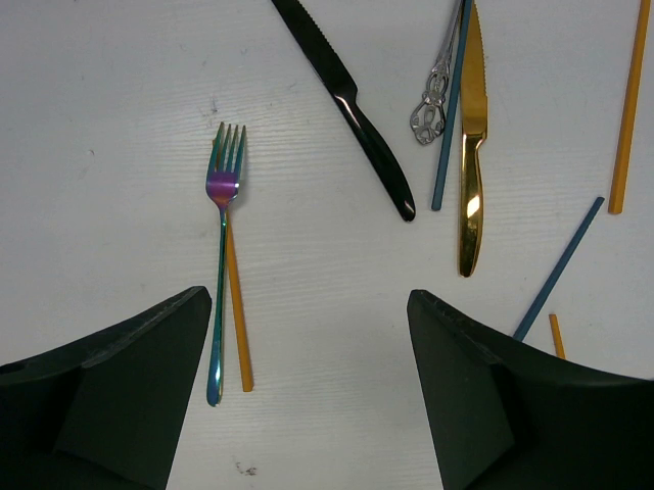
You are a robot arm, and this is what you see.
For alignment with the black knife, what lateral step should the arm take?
Right 1.0 centimetres.
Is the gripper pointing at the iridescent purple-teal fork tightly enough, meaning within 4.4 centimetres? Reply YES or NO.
NO.
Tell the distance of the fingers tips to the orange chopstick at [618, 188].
27.1 centimetres.
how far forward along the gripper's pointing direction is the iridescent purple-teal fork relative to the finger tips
13.8 centimetres.
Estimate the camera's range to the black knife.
28.4 centimetres.
